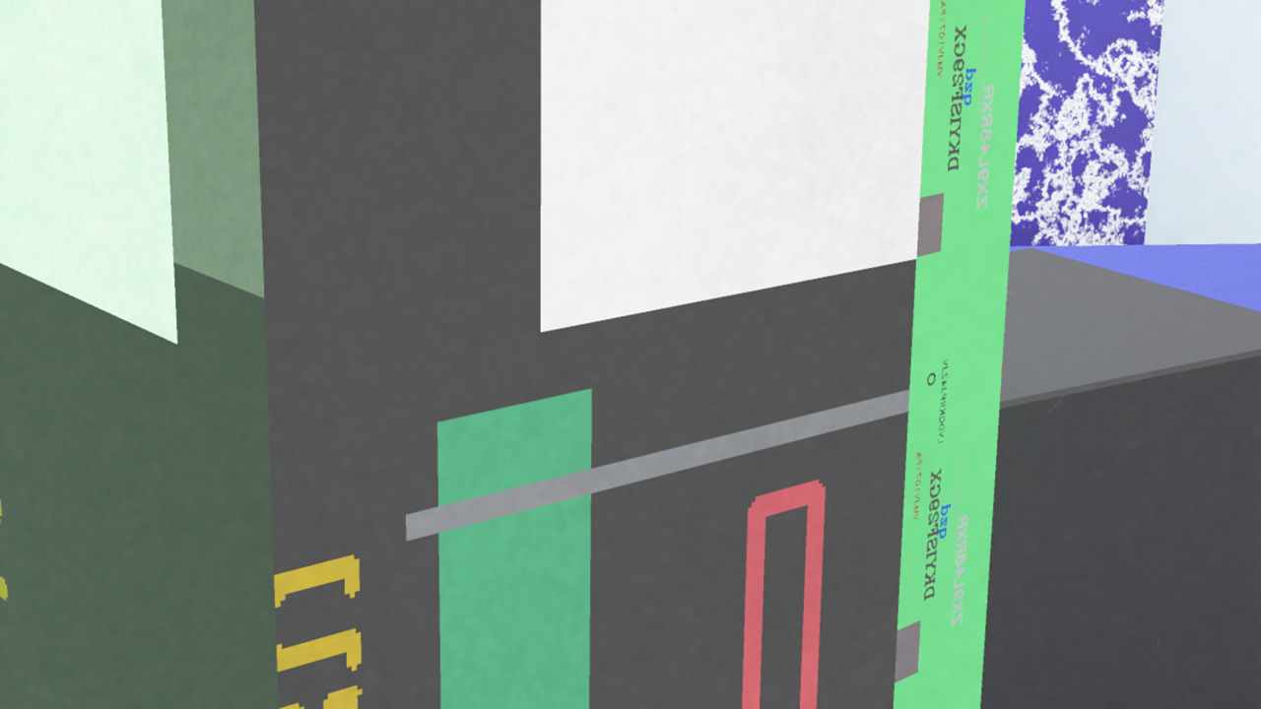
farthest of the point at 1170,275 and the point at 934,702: The point at 1170,275
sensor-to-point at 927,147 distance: 25.6 centimetres
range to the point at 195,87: 12.5 centimetres
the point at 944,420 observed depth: 27.0 centimetres
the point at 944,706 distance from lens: 28.4 centimetres
